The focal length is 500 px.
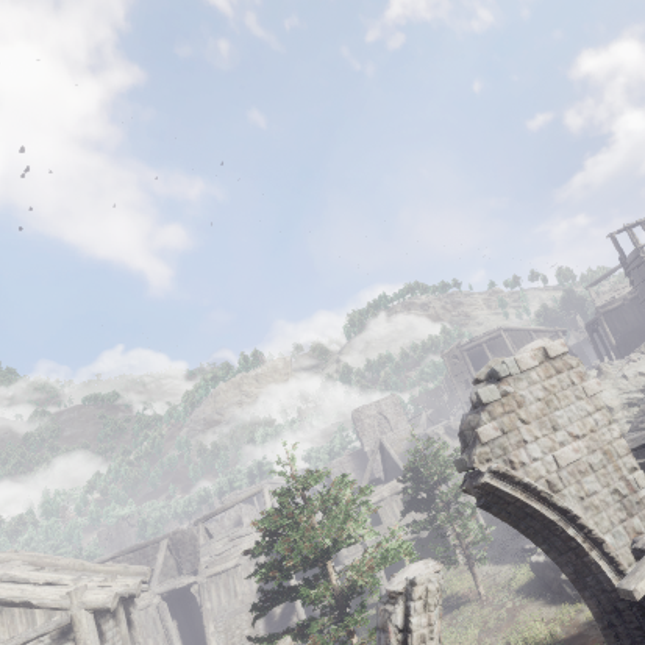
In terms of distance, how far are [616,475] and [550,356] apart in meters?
2.38

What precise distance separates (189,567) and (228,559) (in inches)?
625

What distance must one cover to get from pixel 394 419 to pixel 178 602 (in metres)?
32.1

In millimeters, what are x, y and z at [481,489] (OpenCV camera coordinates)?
(2712, 2766, 8291)

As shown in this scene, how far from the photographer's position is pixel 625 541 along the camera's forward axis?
8.29 metres

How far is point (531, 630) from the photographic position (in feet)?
57.6

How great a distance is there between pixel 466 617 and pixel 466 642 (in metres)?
3.22

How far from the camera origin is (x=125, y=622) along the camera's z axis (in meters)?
19.0

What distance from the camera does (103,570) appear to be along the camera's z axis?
21.3 metres

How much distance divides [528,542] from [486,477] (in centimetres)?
2091

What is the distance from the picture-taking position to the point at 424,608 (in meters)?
7.29

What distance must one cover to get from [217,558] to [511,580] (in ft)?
58.8

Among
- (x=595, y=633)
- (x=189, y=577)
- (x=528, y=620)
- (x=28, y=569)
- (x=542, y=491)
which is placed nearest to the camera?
(x=542, y=491)

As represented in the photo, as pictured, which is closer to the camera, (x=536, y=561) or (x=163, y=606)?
(x=536, y=561)

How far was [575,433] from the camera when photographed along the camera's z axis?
889 centimetres

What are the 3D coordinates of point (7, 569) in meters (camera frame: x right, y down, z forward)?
(-10.53, 8.33, 19.53)

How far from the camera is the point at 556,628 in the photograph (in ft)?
57.0

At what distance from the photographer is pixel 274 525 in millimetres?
14721

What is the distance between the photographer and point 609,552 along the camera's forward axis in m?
7.94

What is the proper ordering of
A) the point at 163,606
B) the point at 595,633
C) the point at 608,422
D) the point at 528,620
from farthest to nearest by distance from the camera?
the point at 163,606
the point at 528,620
the point at 595,633
the point at 608,422

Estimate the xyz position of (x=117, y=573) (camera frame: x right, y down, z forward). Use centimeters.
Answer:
(-754, 948, 2121)

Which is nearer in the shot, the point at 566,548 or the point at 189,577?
the point at 566,548

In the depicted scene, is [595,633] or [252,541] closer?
[595,633]
